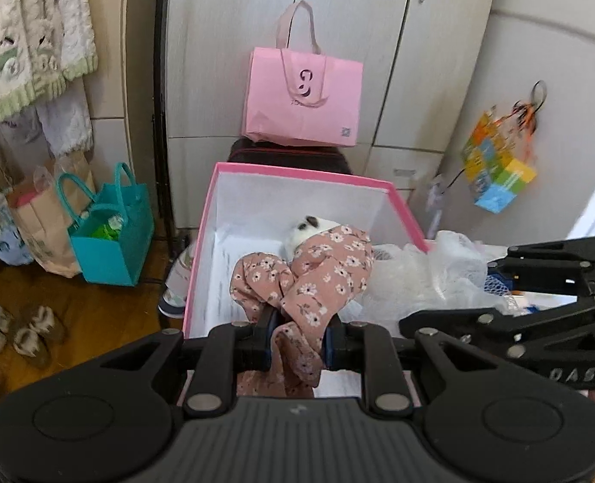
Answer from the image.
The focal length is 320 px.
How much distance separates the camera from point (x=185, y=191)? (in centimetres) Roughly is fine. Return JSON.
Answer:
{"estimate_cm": 107}
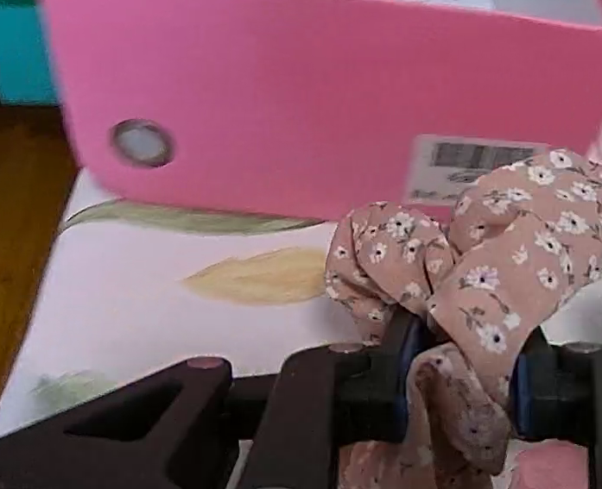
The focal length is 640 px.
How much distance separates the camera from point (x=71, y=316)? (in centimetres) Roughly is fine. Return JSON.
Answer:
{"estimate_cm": 24}
